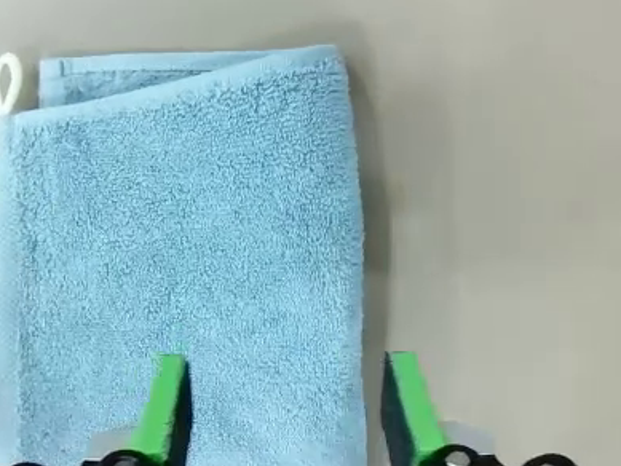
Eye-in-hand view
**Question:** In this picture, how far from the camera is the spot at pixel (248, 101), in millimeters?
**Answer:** 201 mm.

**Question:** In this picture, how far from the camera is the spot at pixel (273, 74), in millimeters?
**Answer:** 195 mm.

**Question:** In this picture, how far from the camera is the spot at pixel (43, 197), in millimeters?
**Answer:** 246 mm.

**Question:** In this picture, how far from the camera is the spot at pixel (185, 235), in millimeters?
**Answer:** 221 mm.

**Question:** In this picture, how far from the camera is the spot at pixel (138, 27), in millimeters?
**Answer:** 237 mm.

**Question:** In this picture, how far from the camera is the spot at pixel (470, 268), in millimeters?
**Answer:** 212 mm.

